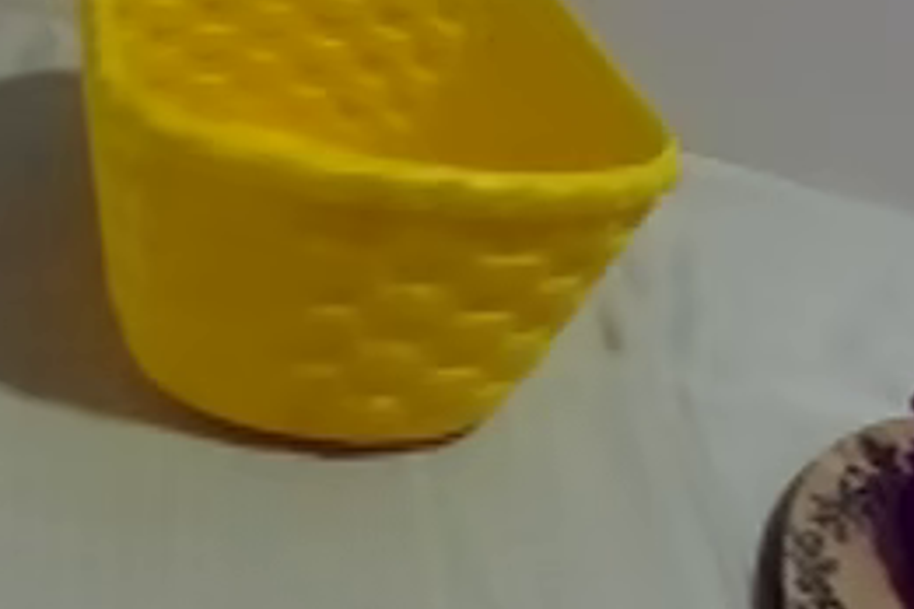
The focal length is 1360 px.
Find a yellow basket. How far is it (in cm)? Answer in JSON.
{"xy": [404, 264], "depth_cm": 38.5}
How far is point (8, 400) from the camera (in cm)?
43.3
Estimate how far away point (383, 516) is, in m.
0.428
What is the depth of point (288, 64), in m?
0.574
